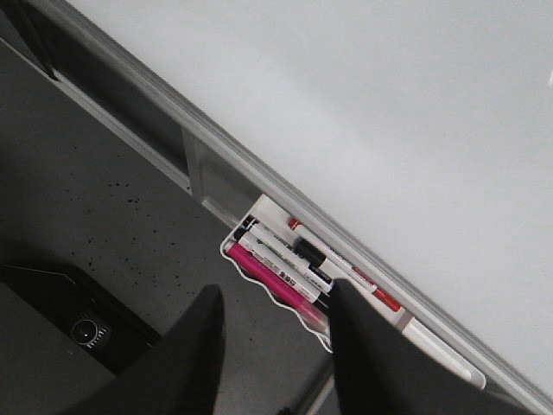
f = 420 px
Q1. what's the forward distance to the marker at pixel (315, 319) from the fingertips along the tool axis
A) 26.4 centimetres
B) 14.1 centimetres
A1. A)

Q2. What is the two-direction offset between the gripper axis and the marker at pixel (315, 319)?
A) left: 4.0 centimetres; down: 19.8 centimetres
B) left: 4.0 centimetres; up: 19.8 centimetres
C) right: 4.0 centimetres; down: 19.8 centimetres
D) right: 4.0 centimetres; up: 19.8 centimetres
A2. C)

